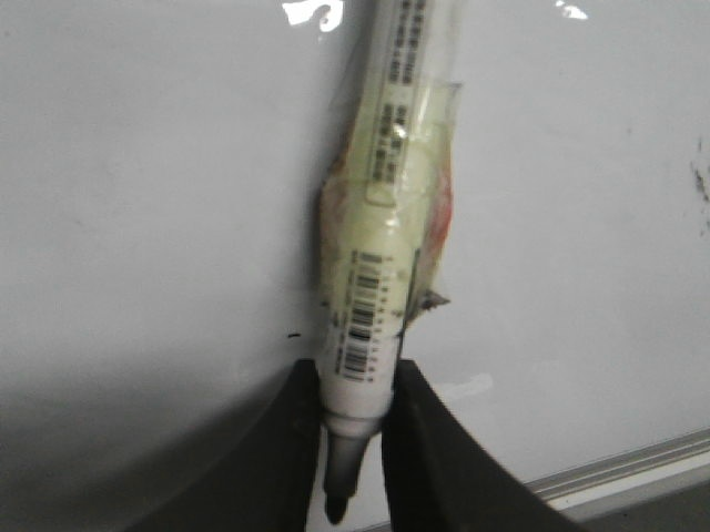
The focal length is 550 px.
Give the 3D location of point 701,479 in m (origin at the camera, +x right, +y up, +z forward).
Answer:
(0.112, -0.077, 0.179)

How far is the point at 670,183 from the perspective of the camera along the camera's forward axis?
14.2 cm

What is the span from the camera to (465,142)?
124mm

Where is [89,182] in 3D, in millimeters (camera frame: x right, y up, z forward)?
(-52, 12, 108)

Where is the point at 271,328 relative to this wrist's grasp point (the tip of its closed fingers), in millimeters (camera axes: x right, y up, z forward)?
(-19, 14, 8)

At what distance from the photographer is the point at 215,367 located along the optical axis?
0.124 m

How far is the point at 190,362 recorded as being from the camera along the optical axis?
0.122m

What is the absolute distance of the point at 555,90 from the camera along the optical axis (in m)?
0.125

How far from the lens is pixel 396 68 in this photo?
0.095 meters

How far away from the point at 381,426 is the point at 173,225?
58 millimetres

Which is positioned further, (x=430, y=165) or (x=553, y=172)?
(x=553, y=172)

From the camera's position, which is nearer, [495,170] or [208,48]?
[208,48]

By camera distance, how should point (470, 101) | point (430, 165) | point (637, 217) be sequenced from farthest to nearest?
point (637, 217), point (470, 101), point (430, 165)

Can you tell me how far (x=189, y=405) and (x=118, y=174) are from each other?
0.177 feet

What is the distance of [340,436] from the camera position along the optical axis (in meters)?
0.101

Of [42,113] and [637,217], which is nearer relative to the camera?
[42,113]

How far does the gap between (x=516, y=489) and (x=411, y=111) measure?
2.38 inches

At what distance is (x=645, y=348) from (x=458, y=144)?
88 mm

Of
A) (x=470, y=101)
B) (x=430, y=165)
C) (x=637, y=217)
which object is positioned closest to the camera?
(x=430, y=165)

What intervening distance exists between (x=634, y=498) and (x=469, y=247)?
0.108 metres

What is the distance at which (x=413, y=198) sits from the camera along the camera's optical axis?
96 millimetres

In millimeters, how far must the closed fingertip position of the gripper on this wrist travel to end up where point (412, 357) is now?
31

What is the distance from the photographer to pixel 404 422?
0.296ft

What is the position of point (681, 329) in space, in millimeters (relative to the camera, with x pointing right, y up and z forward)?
(95, -25, 161)

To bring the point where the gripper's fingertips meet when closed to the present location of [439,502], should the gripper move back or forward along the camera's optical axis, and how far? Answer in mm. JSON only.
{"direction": "back", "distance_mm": 50}

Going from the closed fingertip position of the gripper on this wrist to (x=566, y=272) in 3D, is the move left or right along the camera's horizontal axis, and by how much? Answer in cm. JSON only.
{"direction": "right", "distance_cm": 5.6}
